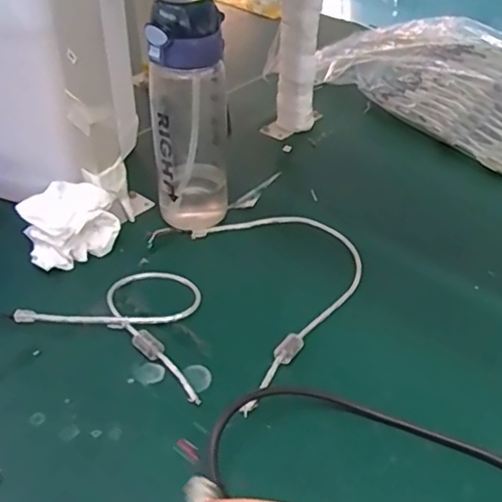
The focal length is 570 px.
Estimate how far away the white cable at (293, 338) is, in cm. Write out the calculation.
Edges: (199, 233), (264, 389)
Physical size ~ 16.4 cm
Apparent size = sqrt((264 - 199)**2 + (389 - 233)**2) = 169 px
Depth = focal length * physical size / apparent size = 570 * 16.4 / 169 = 55.3 cm
